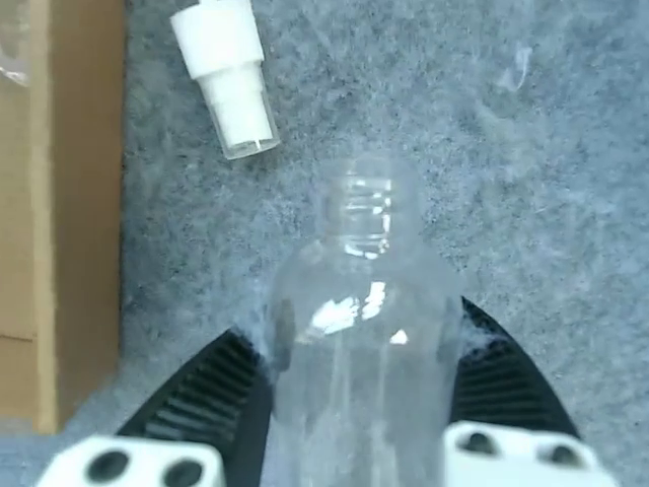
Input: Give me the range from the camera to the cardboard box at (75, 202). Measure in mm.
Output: about 131 millimeters
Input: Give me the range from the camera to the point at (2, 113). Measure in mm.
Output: about 162 millimeters
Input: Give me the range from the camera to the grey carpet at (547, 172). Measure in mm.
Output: about 146 millimeters
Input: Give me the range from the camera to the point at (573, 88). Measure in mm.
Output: about 139 millimeters
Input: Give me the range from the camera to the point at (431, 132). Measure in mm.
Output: about 147 millimeters
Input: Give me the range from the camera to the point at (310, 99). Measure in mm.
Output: about 149 millimeters
